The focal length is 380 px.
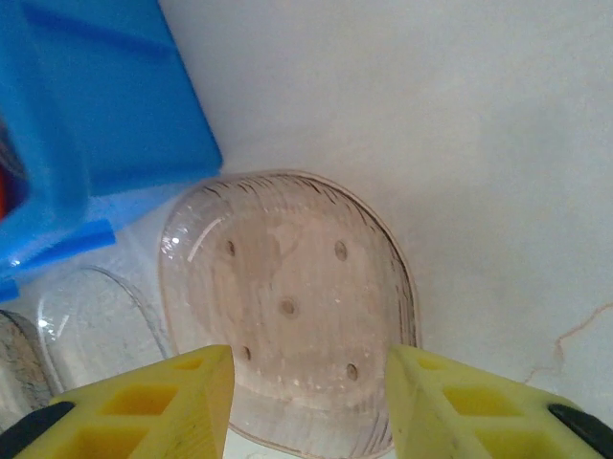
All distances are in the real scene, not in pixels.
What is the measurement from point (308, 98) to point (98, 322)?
0.783 ft

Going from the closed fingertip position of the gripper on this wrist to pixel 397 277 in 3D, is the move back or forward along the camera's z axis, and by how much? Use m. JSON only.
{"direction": "forward", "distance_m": 0.073}

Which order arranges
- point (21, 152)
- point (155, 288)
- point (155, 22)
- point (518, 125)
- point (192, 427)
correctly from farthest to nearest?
point (155, 288) → point (155, 22) → point (518, 125) → point (21, 152) → point (192, 427)

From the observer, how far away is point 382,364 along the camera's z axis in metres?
0.18

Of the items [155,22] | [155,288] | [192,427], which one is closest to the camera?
[192,427]

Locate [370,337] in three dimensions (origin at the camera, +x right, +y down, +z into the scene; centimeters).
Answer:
(3.1, 5.2, 18.0)

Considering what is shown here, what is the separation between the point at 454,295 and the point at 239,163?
0.394 ft

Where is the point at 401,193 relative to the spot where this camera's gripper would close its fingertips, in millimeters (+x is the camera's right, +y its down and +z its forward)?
(40, -49, 65)

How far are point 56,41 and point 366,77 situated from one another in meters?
0.12

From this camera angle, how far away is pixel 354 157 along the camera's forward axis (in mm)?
165

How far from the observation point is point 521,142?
13.5 cm

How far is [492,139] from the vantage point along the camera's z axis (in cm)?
13.9

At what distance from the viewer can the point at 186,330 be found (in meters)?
0.24

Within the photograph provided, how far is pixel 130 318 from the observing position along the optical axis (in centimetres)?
26.7

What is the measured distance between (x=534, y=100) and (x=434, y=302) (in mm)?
87

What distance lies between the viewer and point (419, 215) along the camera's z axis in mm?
157

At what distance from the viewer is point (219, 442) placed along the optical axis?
8.1 cm

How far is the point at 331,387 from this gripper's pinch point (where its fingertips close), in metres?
0.12

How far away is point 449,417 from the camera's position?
0.06 metres

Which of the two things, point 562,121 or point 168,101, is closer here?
point 562,121

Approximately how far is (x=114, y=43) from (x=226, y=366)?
141 millimetres

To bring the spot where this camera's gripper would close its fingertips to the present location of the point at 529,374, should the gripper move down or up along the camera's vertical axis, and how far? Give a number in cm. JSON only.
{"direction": "down", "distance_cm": 2.5}

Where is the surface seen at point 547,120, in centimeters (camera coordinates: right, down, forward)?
(8.4, -3.8, 13.0)

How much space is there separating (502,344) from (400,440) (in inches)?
3.65

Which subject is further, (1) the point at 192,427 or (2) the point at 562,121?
(2) the point at 562,121

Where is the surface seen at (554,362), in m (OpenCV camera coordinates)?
(0.097, 0.052, 0.145)

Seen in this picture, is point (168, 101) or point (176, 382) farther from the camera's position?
point (168, 101)
